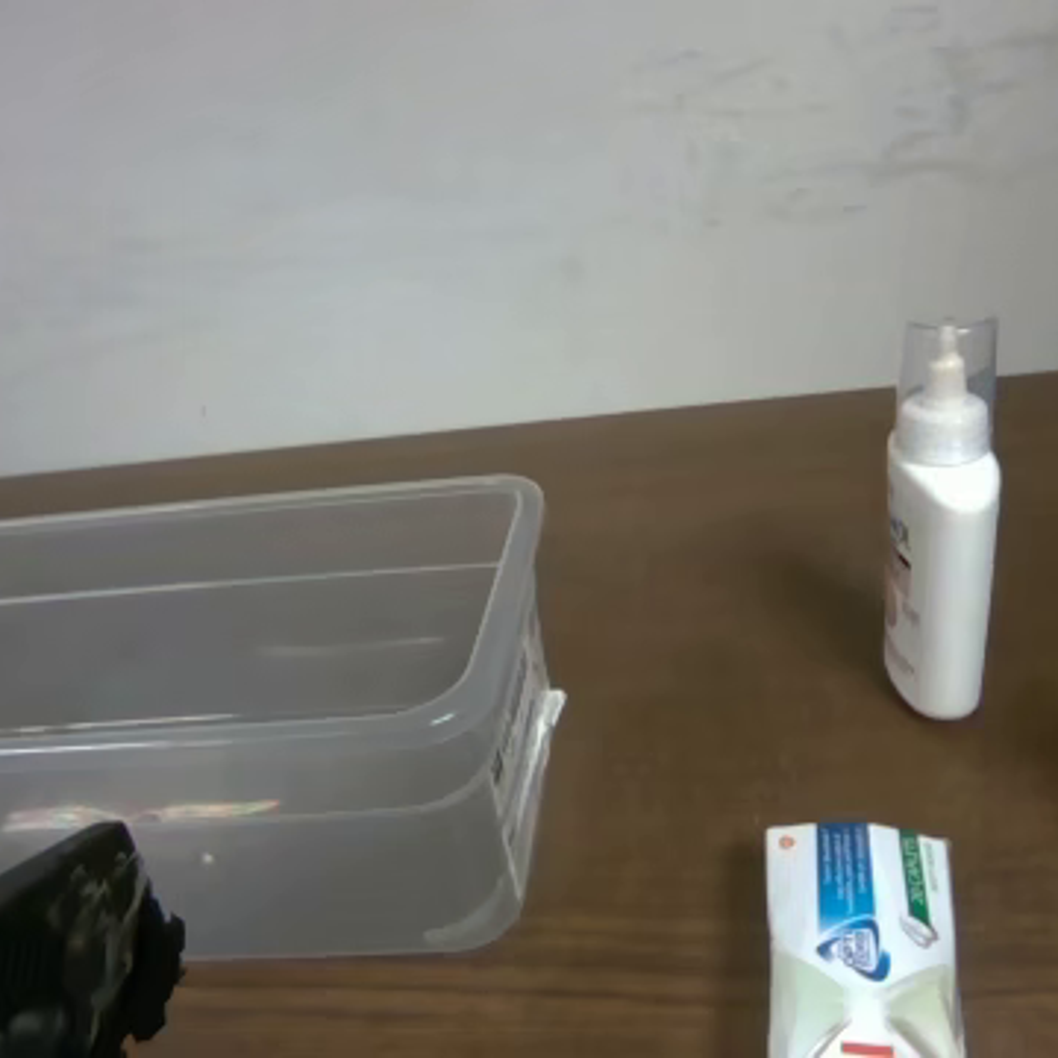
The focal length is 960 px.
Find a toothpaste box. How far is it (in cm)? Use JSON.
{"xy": [859, 894], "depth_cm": 24.7}
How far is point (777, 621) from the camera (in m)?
0.41
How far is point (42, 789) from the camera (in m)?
0.25
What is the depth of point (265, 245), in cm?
59.0
